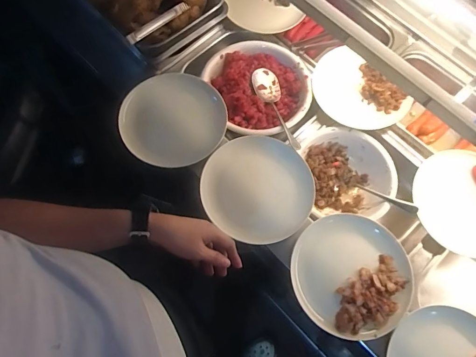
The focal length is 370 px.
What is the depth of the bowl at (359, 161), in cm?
80.9
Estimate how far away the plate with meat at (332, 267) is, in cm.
68.8
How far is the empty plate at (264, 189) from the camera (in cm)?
74.8
